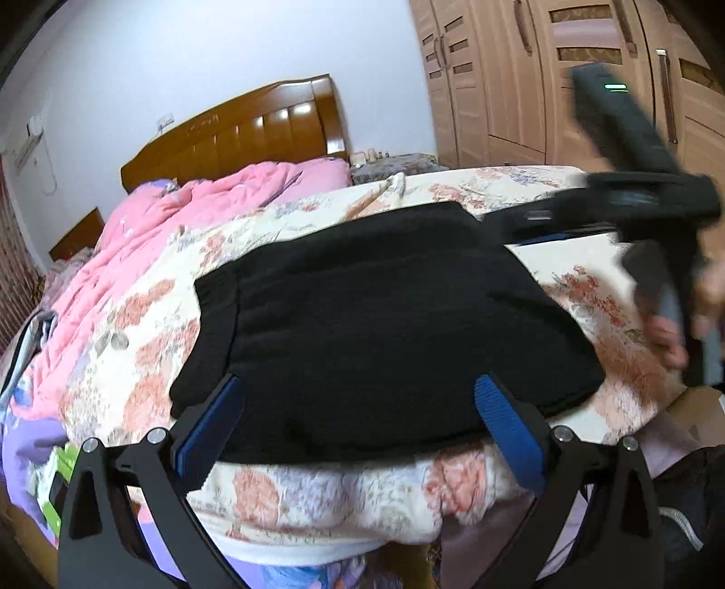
Quick sanity check: point (287,284) more than 0.1 m out from the camera? Return a boolean.
True
What's the distance from my viewpoint to point (128,345), in m?
0.308
Estimate the camera's range to point (504,361). [m]
0.140
What distance is point (381,93) from the camera at, in m?
1.438
Is point (442,155) more in the foreground than point (389,404)? Return a boolean.
False
Work out how far point (504,361) is from point (389,404). [m]
0.068
Camera-to-point (486,153) range, in m?
1.019
Q: distance between point (381,93) and point (442,155), in m?
0.573
